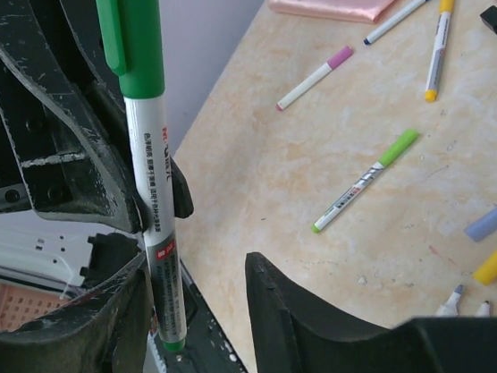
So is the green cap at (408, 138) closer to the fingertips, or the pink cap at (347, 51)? the green cap
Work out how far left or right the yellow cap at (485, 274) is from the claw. right by 20.3 cm
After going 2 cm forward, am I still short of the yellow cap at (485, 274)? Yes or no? yes
